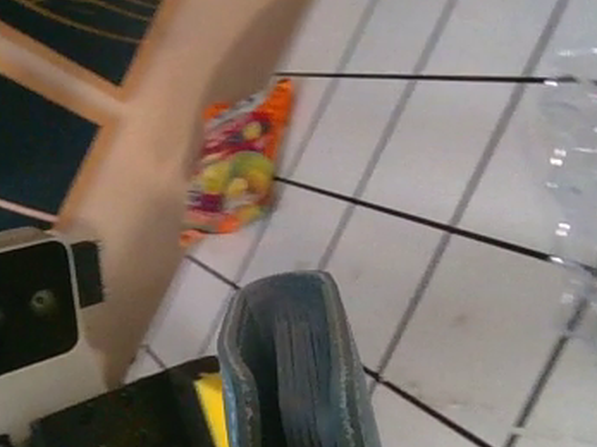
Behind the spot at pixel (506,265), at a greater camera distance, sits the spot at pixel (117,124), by 31.8 centimeters.
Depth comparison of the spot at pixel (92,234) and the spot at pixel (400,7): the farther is the spot at pixel (92,234).
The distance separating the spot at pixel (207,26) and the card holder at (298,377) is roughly 66.7 centimeters.
